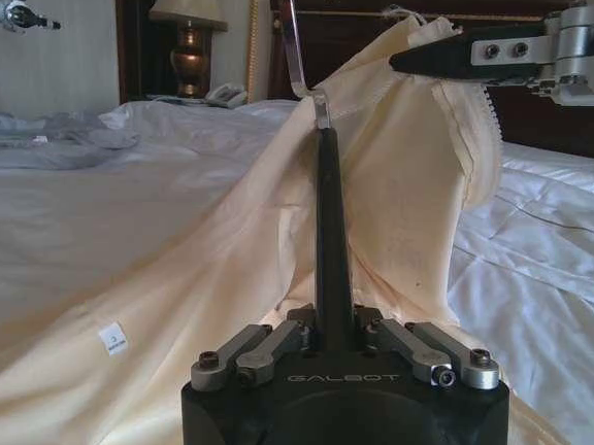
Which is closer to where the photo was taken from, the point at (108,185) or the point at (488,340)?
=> the point at (488,340)
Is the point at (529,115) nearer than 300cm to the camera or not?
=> yep
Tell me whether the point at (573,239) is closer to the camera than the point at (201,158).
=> yep
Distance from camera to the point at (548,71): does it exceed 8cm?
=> yep
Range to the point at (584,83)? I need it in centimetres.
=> approximately 14.6cm
